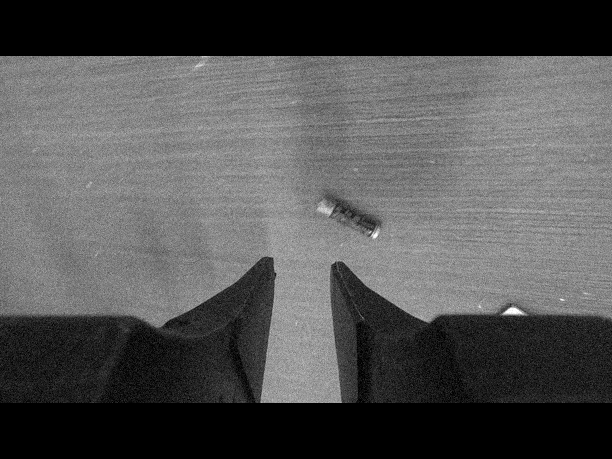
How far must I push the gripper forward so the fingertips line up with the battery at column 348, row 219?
50mm.
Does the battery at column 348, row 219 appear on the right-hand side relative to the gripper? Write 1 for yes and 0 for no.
1
